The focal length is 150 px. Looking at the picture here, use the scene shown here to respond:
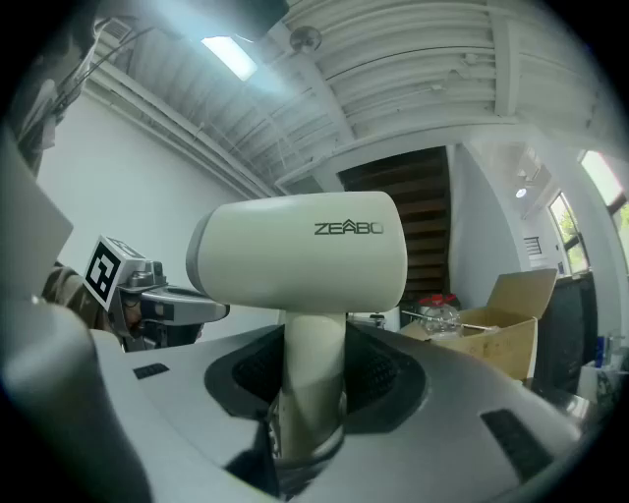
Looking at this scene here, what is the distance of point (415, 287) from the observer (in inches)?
87.84

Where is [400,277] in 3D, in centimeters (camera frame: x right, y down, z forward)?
(4.4, 1.4, 7.0)

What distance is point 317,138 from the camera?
4.693 feet

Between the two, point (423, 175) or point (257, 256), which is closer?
point (257, 256)

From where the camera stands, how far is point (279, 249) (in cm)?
7.3

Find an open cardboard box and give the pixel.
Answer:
[505,314]

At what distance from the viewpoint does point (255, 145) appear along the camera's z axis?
1570mm

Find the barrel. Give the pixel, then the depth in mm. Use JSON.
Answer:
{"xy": [300, 256], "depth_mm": 72}

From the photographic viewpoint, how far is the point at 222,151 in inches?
53.39

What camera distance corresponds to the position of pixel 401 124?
41.10 inches

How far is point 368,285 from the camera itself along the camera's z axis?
7.2 centimetres

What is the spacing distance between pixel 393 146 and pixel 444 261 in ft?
5.636

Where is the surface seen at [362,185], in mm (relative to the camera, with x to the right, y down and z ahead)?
(595, -827, 1759)

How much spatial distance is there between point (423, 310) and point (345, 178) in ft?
5.957

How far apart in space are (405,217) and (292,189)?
5.395 ft

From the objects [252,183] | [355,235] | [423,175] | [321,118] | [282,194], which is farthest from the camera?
[282,194]

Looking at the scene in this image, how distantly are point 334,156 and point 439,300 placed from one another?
1555 millimetres

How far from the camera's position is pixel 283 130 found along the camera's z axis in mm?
1364

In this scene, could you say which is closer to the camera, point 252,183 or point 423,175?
point 423,175
